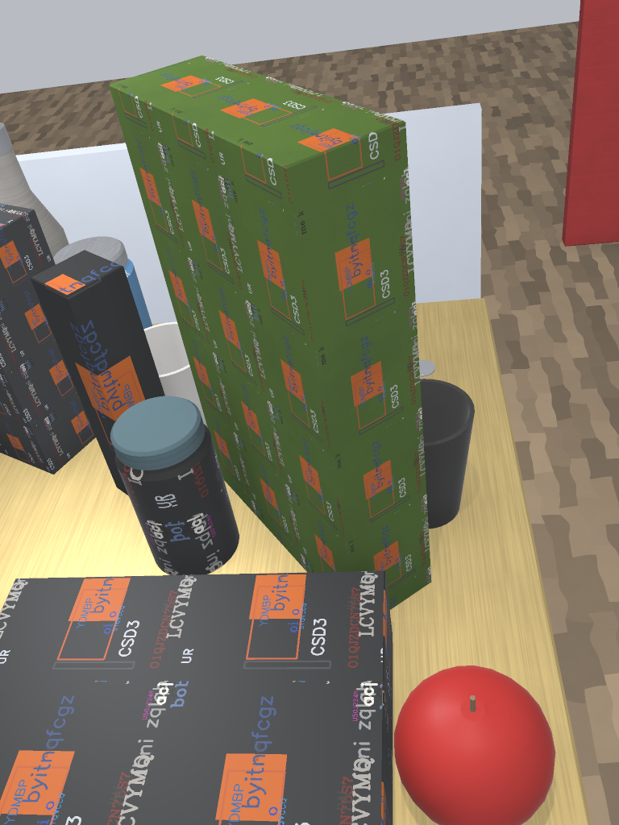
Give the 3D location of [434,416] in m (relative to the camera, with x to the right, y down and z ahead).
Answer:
(0.085, 0.002, 0.526)

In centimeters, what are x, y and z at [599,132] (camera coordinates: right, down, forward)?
(82.1, -79.3, 218.5)

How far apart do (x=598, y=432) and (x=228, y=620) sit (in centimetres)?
151.8

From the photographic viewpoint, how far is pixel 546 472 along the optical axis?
1.684 metres

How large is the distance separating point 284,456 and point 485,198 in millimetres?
2524

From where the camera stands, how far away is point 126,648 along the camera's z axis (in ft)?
1.343

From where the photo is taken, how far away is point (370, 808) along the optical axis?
0.329 meters

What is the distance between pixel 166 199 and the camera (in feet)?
1.359

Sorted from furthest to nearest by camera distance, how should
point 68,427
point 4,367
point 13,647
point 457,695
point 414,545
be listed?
point 68,427, point 4,367, point 414,545, point 13,647, point 457,695

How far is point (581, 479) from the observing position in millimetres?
1653

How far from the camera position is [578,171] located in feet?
7.414

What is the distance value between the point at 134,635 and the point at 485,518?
24.7 cm

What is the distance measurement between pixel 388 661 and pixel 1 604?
0.276 metres

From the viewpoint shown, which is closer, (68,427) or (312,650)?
(312,650)

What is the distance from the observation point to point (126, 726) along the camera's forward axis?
37.4 cm

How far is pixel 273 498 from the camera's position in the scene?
0.499 meters

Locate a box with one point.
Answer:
[99, 341]

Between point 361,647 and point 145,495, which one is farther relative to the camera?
point 145,495
